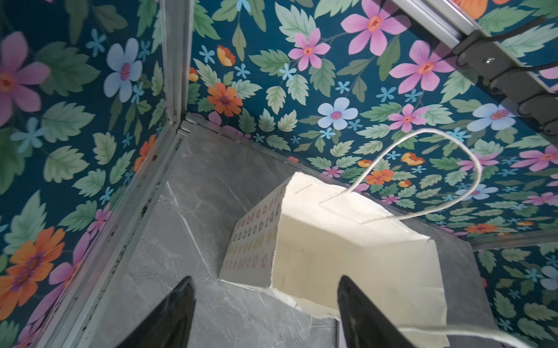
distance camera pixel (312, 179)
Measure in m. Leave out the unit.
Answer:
0.219
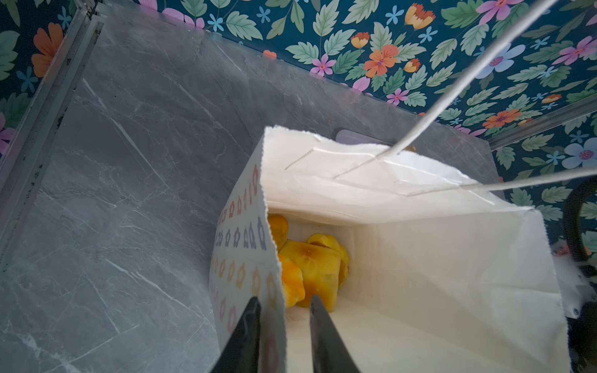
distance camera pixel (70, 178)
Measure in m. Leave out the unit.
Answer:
0.282
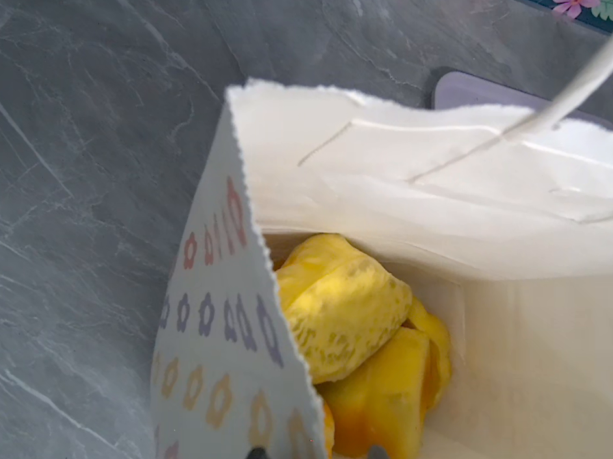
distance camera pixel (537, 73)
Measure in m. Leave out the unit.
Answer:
0.509
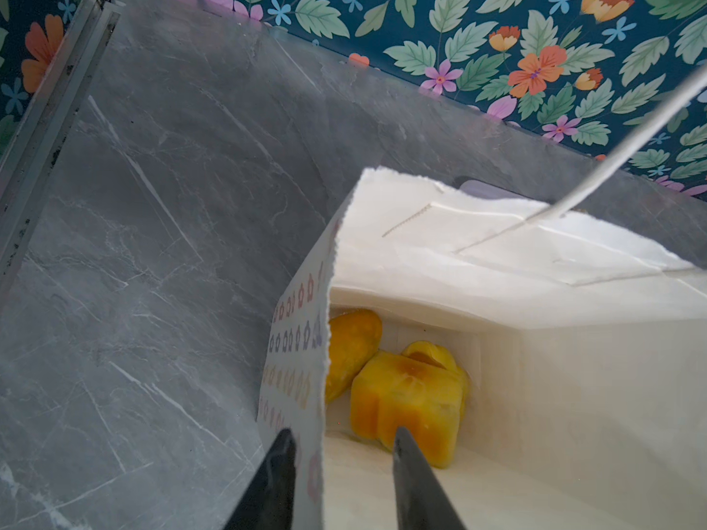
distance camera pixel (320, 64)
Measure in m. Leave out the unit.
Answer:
0.448
